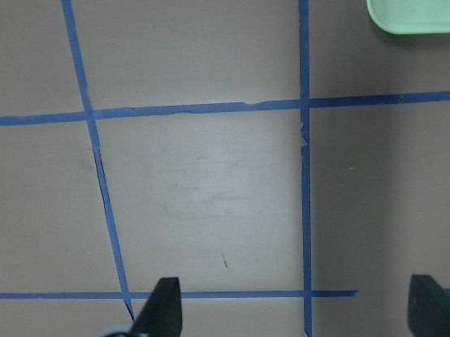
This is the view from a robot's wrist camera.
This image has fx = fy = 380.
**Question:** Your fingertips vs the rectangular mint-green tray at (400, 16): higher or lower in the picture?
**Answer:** Lower

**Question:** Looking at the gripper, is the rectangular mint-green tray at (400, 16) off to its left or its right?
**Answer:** Right

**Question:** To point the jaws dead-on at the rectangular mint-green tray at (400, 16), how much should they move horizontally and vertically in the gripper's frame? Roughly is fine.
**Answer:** 11cm to the right, then 16cm up

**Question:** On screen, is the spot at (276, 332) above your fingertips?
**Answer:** No

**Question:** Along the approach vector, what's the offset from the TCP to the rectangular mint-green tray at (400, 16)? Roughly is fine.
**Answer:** About 25cm

